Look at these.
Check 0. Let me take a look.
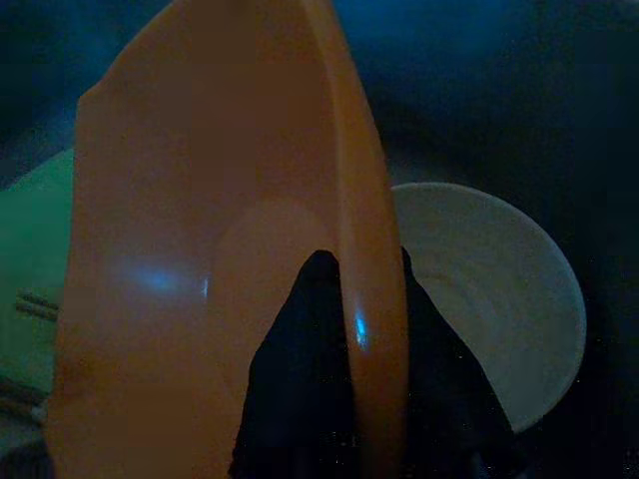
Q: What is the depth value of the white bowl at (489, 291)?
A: approximately 25.5 centimetres
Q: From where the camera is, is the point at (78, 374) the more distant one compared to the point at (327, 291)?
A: yes
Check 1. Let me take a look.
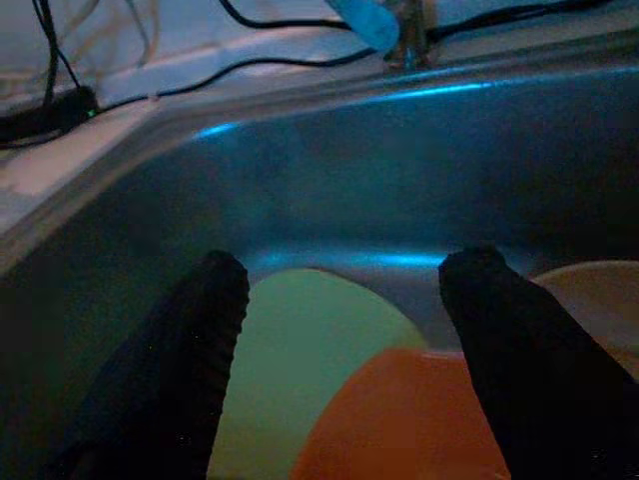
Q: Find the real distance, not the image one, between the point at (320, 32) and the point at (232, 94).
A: approximately 10.5 centimetres
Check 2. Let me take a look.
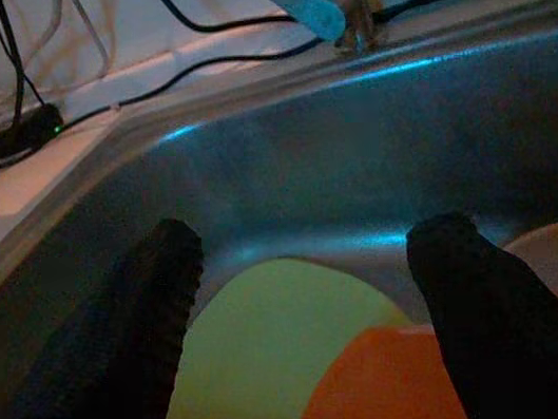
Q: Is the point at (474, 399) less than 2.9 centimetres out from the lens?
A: no
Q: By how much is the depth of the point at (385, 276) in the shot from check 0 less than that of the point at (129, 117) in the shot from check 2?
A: 39.3 centimetres
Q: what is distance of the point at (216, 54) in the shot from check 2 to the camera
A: approximately 43.3 centimetres
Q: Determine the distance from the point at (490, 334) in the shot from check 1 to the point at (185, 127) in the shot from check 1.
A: approximately 36.3 centimetres
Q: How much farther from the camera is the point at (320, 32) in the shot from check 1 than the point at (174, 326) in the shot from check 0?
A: 17.6 centimetres
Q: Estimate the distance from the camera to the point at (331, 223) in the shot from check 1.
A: approximately 39.0 centimetres
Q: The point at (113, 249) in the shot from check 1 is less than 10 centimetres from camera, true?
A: no
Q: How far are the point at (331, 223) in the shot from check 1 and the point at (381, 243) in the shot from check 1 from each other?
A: approximately 5.3 centimetres
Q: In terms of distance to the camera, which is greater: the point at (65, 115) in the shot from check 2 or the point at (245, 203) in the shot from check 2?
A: the point at (65, 115) in the shot from check 2
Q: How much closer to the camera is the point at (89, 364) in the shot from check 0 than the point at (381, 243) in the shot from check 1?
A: 19.0 centimetres
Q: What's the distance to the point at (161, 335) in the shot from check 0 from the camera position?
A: approximately 18.9 centimetres
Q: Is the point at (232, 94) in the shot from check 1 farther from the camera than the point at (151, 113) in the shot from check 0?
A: yes
